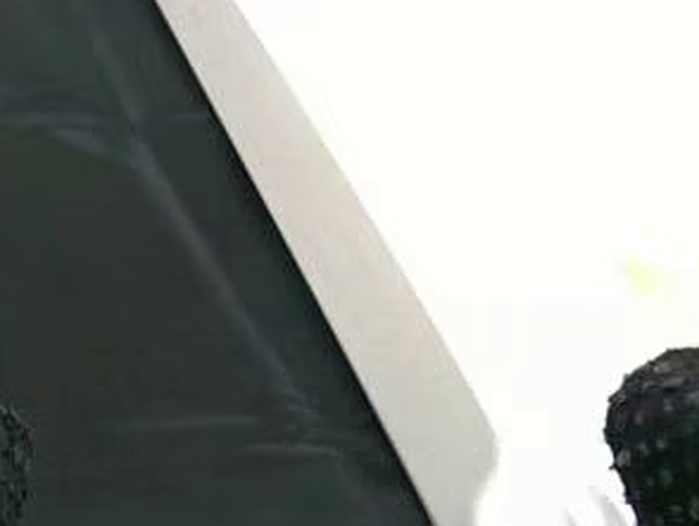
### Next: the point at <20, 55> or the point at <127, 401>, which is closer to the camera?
the point at <127, 401>

